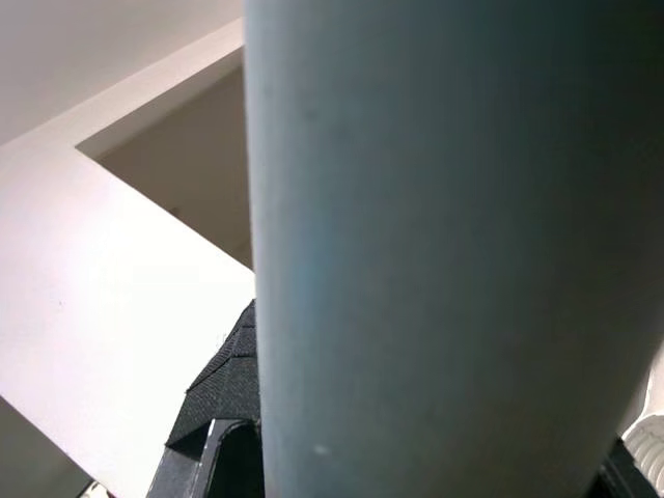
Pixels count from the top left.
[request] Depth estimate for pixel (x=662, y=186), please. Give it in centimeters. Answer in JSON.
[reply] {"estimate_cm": 6.9}
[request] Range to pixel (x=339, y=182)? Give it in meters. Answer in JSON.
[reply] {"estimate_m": 0.076}
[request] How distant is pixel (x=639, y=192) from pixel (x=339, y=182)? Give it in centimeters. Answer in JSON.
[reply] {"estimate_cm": 4.9}
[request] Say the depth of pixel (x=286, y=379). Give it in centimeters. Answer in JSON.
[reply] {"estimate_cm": 8.2}
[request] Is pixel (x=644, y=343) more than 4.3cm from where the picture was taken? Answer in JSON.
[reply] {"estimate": true}
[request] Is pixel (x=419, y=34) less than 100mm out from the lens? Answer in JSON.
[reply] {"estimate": true}
